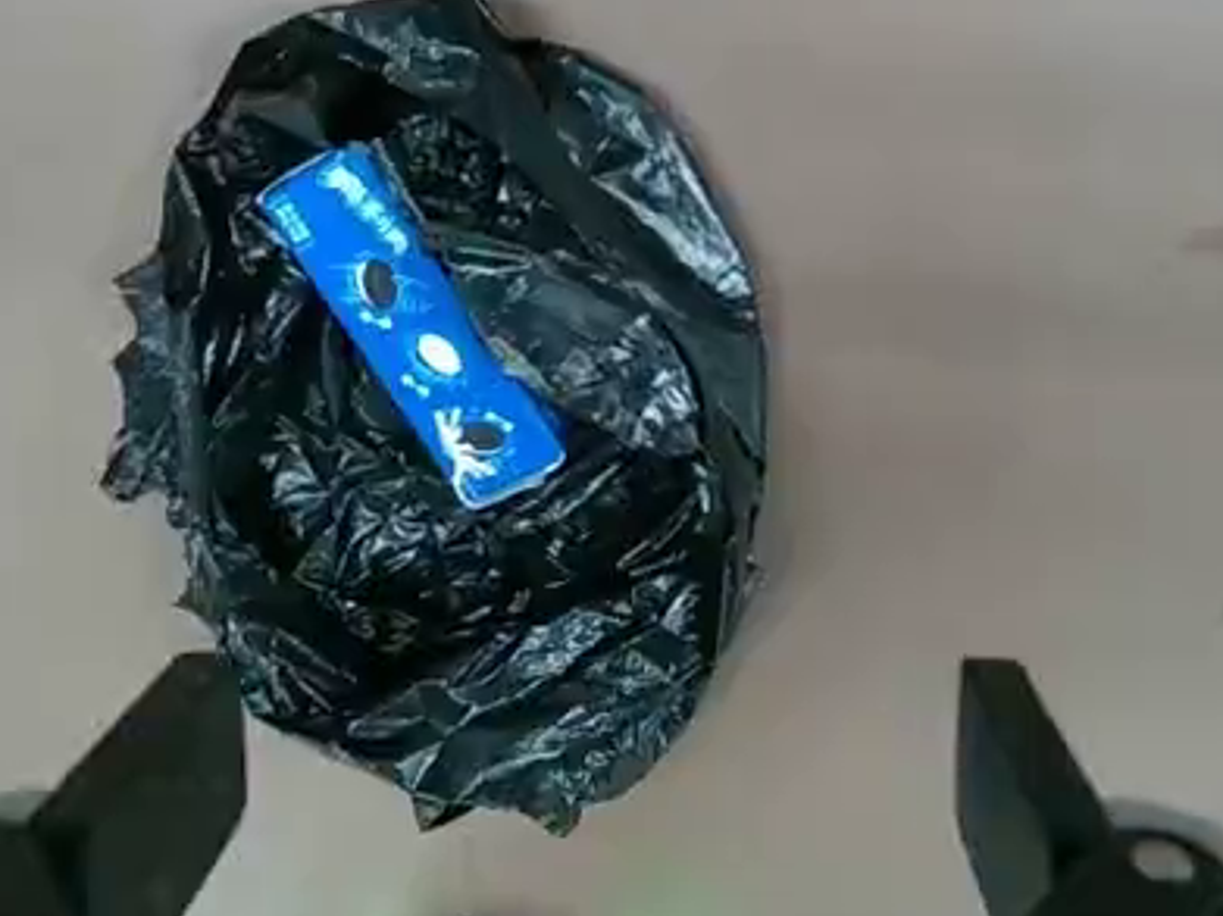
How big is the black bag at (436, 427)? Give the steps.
True size ≈ 35.9 cm
Endpoints: (254, 710), (647, 101)
Apparent size = √((647 - 254)² + (710 - 101)²) = 725 px
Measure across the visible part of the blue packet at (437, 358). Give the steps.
True size ≈ 17.7 cm
Endpoints: (304, 163), (524, 486)
Apparent size = √((524 - 304)² + (486 - 163)²) = 391 px
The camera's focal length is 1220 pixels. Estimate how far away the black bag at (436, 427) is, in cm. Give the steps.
Distance = focal length × true size / apparent size = 1220 × 35.9 / 725 = 60.4 cm
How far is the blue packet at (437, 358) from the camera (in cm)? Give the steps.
Distance = focal length × true size / apparent size = 1220 × 17.7 / 391 = 55.2 cm
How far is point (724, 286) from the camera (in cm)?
56.7
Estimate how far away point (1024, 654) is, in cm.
66.9
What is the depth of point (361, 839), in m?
0.698
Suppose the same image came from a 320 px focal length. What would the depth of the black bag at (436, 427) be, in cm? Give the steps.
Distance = focal length × true size / apparent size = 320 × 35.9 / 725 = 15.8 cm
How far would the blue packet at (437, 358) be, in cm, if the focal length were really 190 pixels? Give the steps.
Distance = focal length × true size / apparent size = 190 × 17.7 / 391 = 8.6 cm
